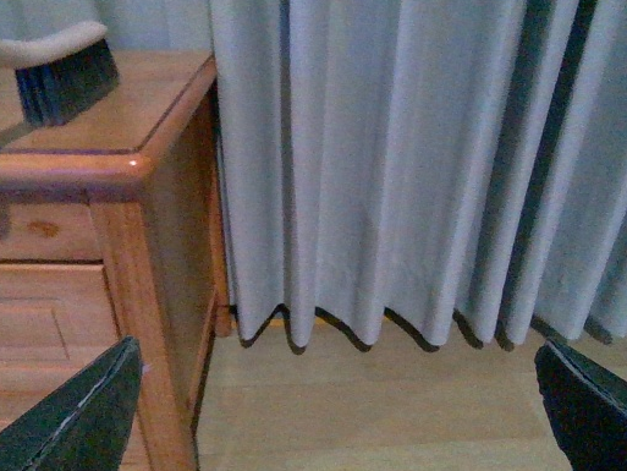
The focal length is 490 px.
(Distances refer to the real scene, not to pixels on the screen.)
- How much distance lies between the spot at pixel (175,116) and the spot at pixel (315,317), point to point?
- roughly 627 millimeters
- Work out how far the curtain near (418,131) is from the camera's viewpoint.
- roughly 726 millimeters
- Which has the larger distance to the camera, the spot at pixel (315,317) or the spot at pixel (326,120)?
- the spot at pixel (315,317)
